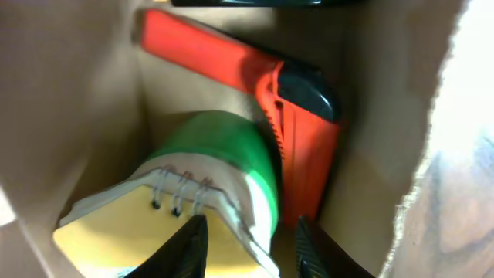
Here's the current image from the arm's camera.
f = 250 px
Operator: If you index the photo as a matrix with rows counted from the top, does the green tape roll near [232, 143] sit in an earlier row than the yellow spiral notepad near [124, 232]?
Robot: Yes
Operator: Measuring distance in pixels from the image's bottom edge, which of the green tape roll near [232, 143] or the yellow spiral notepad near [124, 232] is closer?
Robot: The yellow spiral notepad
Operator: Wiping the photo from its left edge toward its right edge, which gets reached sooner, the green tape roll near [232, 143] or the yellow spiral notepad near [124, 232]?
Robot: The yellow spiral notepad
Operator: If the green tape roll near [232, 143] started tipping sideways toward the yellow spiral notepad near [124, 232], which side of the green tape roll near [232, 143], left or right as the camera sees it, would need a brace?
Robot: Left
